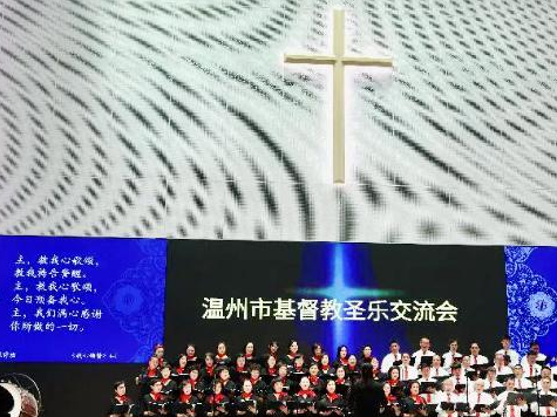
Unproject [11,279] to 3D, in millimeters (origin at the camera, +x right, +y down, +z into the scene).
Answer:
(-3778, 1004, 11528)

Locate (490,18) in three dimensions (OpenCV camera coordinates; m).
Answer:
(3.39, -3.05, 12.84)

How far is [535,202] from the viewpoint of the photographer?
12.4 metres

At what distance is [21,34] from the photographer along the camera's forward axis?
12.2 m

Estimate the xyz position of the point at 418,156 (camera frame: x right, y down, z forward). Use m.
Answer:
(2.14, -0.80, 12.32)

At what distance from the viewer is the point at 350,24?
41.6 ft

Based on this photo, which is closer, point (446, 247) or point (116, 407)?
point (116, 407)

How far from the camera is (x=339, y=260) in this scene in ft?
39.4

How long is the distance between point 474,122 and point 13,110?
22.8ft

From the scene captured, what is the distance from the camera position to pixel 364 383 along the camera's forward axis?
7101 millimetres

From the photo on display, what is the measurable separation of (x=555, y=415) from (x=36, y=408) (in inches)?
258

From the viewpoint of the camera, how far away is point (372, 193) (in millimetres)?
12144

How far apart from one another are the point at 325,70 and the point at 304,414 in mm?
5285

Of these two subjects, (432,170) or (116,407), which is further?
(432,170)

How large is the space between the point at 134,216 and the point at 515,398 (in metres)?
5.87

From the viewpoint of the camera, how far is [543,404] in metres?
10.2

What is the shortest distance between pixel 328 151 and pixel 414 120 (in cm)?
146

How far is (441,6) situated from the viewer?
42.1ft

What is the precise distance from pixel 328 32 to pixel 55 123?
172 inches

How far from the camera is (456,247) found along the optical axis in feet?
40.1

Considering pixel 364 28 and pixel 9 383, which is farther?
pixel 364 28
